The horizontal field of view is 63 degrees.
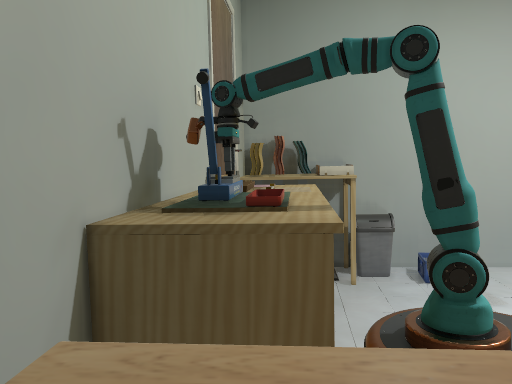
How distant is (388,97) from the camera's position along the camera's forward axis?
11.345ft

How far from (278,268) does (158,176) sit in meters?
0.665

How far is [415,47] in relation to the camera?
41.30 inches

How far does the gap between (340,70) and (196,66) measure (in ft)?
3.111

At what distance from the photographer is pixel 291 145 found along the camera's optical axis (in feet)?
11.706

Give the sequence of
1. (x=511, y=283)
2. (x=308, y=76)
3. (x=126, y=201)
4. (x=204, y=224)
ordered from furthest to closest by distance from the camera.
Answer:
(x=511, y=283) → (x=308, y=76) → (x=126, y=201) → (x=204, y=224)

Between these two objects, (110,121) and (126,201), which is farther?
(126,201)

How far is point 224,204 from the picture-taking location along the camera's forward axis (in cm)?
110.8

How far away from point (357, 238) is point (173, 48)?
2.227m

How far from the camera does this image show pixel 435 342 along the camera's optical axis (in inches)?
40.83

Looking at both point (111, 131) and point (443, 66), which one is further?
point (443, 66)

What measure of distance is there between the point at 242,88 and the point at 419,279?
2543mm

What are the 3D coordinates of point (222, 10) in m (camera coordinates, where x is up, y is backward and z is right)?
(1.156, -2.636, -0.213)

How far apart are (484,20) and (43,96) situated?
3624 millimetres

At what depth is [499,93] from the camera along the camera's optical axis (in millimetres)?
3370

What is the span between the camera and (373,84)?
3461 millimetres

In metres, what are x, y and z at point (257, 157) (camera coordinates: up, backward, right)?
(0.293, -3.515, 0.013)

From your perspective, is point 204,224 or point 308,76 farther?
point 308,76

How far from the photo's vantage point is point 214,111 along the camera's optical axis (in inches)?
91.49

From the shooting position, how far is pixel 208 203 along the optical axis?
114.5 centimetres

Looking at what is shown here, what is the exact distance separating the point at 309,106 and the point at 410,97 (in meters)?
2.490

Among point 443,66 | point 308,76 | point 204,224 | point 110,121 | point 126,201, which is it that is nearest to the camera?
point 204,224

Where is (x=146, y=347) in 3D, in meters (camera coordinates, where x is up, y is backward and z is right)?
(-0.126, -0.334, -0.088)
